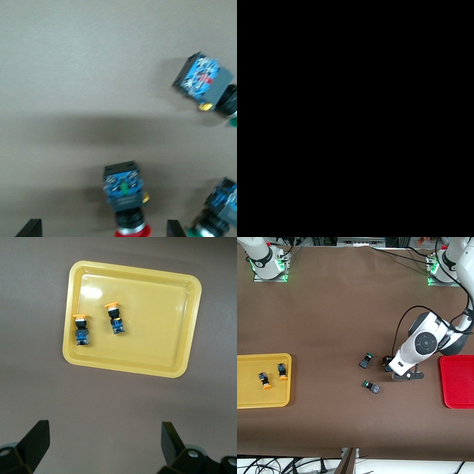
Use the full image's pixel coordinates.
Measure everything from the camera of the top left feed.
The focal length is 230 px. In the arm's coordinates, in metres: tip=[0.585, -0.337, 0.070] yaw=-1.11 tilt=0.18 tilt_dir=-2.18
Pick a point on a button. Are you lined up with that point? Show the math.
Button: at (126, 202)
Where the gripper would land: (102, 181)
Gap right in the picture ≈ 0.023 m
Gap up in the picture ≈ -0.010 m
Picture right, in the arm's axes = (cos(yaw), sin(yaw)) = (cos(-1.11), sin(-1.11)) = (0.445, -0.896)
Picture up, in the arm's axes = (-sin(yaw), cos(yaw)) = (0.896, 0.445)
Move = gap right · picture right + gap up · picture up = 0.023 · (0.445, -0.896) + (-0.010) · (0.896, 0.445) = (0.001, -0.025) m
Target = tip + move = (0.585, -0.337) + (0.001, -0.025) = (0.586, -0.362) m
Length of the move = √(0.001² + (-0.025)²) = 0.025 m
Lined up (within 0.02 m)? 0.025 ≥ 0.02, so no
